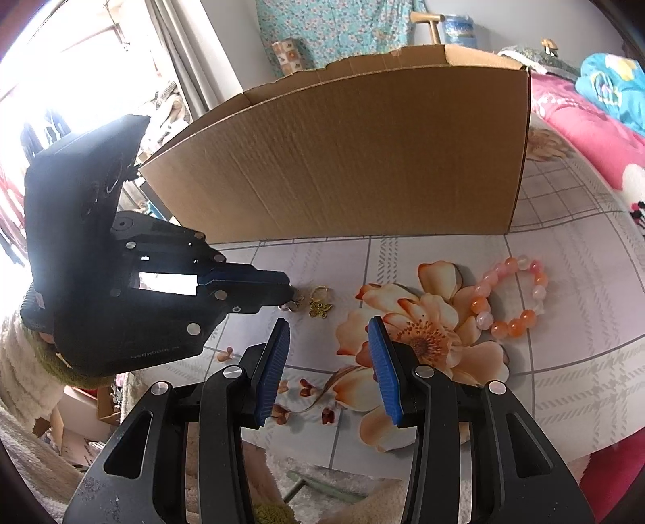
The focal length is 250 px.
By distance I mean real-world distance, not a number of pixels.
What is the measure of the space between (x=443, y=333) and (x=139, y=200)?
2.699 m

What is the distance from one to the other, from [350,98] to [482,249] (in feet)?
0.403

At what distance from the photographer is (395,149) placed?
117 millimetres

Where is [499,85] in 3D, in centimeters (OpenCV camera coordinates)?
(7.6, -8.1, 6.9)

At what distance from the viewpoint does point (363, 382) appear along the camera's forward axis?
0.118 m

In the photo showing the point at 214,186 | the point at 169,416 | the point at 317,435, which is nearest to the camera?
the point at 169,416

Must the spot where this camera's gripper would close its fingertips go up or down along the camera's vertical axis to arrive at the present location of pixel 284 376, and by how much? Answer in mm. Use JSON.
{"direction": "down", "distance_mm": 28}

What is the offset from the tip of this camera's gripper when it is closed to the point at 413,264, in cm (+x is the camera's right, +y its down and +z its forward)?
(5.3, -3.7, 2.5)

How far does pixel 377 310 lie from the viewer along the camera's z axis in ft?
0.469

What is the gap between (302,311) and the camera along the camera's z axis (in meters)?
0.159

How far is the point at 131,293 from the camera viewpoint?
3.86 inches

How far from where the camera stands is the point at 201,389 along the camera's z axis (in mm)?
69

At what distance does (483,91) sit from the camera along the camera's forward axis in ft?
0.246

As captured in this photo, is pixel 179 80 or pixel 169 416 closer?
pixel 169 416

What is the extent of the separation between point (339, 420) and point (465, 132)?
158 mm

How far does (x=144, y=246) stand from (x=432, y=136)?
17.9 centimetres

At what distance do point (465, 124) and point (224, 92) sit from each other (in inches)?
77.67

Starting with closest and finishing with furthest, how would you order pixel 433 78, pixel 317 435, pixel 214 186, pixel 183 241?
pixel 433 78, pixel 317 435, pixel 183 241, pixel 214 186

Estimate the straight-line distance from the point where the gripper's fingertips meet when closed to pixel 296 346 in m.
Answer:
0.029

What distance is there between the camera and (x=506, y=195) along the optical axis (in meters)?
0.117

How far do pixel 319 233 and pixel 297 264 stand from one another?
0.030 meters

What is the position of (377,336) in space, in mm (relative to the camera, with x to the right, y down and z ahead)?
(20, 30, 102)

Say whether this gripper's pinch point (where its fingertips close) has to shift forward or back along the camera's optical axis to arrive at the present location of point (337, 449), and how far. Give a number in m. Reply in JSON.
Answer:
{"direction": "back", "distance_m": 0.030}

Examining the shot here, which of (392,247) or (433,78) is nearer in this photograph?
(433,78)

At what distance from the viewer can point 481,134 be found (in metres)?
0.094

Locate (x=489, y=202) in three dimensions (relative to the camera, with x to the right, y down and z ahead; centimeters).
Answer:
(9.8, -3.8, 12.6)
